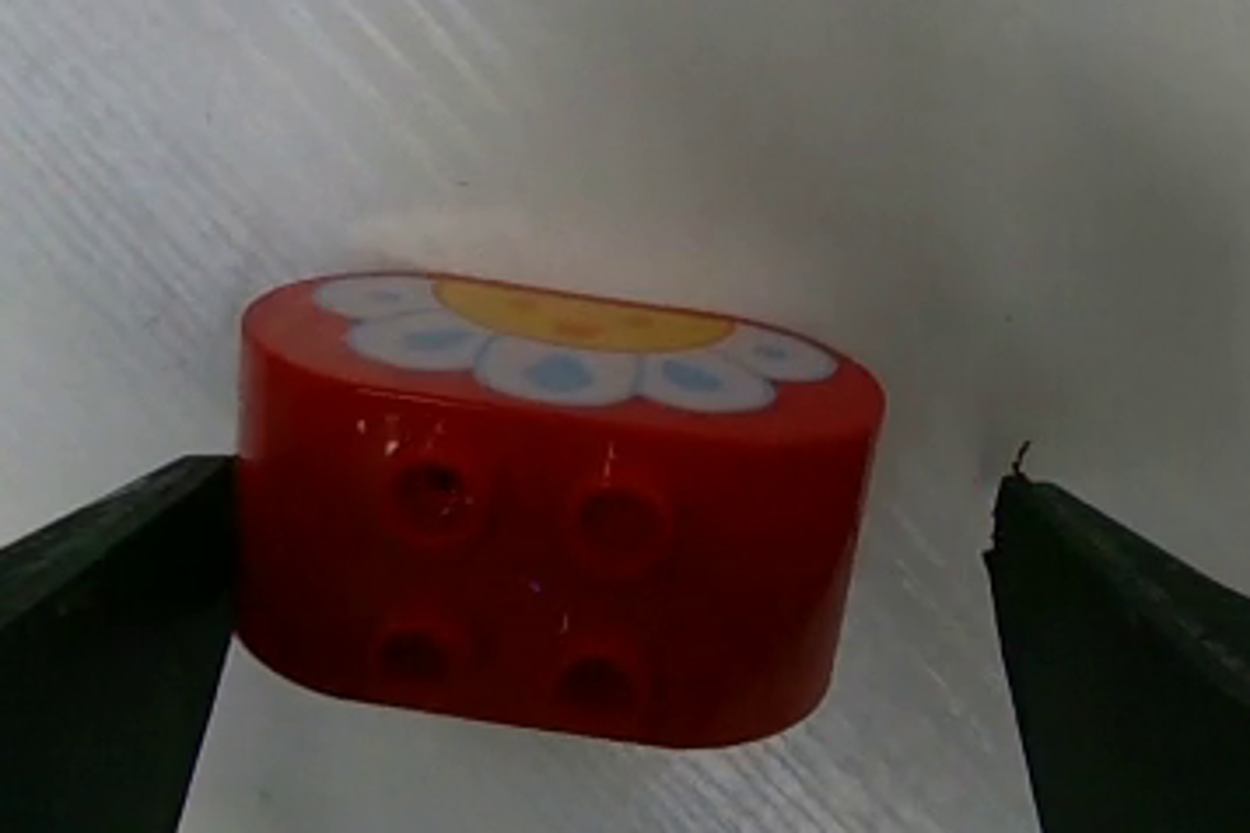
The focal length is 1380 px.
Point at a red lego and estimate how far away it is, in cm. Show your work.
Position in the image: (537, 509)
Edge pixels: (244, 465), (854, 554)
Apparent size = √((854 - 244)² + (554 - 465)²) = 616 px
Real size ≈ 5.8 cm
Depth = focal length · real size / apparent size = 1380 · 5.8 / 616 = 13.0 cm
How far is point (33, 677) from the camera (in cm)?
10.2
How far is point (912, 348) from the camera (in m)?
0.155
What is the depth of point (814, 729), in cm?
17.1
